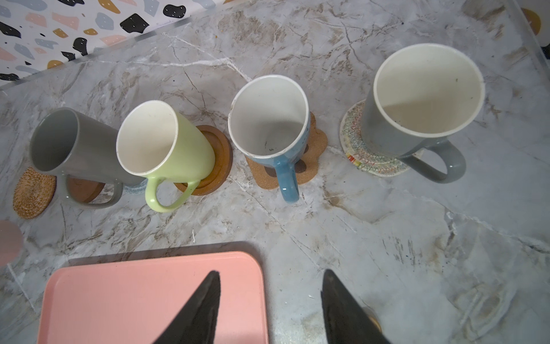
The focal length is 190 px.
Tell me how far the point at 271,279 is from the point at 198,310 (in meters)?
0.21

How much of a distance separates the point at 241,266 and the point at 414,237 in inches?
8.77

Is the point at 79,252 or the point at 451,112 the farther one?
the point at 79,252

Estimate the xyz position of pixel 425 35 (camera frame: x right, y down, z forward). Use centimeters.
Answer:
(22.4, -18.3, 28.0)

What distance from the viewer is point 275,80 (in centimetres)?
19.7

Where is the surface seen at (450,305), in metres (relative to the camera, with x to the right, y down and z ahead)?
(0.198, 0.139, 0.212)

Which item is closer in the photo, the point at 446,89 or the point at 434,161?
the point at 446,89

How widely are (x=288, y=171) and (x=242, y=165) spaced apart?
0.428 feet

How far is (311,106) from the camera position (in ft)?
0.97

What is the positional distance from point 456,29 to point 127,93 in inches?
22.29

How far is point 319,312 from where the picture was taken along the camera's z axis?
239mm

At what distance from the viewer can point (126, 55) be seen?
0.42 metres

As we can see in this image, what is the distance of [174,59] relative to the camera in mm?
383

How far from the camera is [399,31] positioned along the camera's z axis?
0.29m

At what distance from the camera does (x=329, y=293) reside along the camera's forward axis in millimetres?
82

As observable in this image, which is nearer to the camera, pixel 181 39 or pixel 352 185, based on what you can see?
pixel 352 185

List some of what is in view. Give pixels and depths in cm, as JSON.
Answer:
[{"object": "cream woven coaster", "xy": [357, 143], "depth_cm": 26.4}, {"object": "light grey cup", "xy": [417, 104], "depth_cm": 21.6}, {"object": "paw coaster", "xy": [315, 155], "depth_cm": 27.5}, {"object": "wooden coaster", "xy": [220, 158], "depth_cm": 30.3}]

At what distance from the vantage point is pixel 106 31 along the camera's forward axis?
0.43 meters
